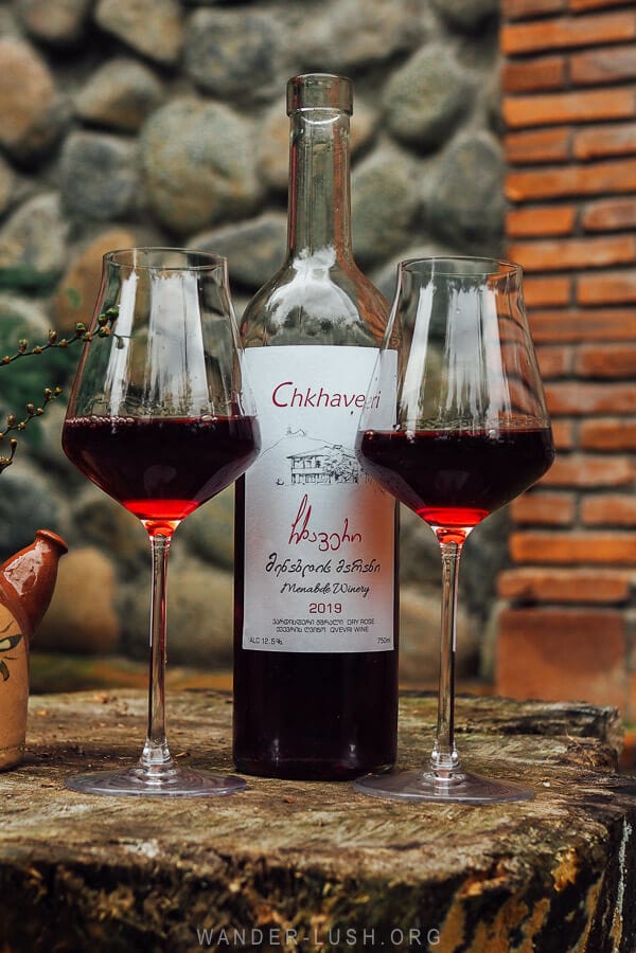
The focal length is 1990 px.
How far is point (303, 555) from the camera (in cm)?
89.4
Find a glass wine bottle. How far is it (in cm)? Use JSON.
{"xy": [314, 486], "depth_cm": 89.8}
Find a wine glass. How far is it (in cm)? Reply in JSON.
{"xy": [453, 452], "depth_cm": 84.8}
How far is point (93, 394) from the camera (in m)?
0.857
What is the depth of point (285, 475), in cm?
90.3
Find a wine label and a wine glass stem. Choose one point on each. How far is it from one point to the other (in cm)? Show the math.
Wine label: at (317, 506), depth ≈ 89.7 cm
Wine glass stem: at (157, 663), depth ≈ 85.0 cm
Gap across the image ≈ 9.5 cm
Depth gap = 89.7 - 85.0 = 4.7 cm
Distance = sqrt(gap across the image^2 + depth gap^2) = sqrt(9.5^2 + 4.7^2) = 10.6 cm
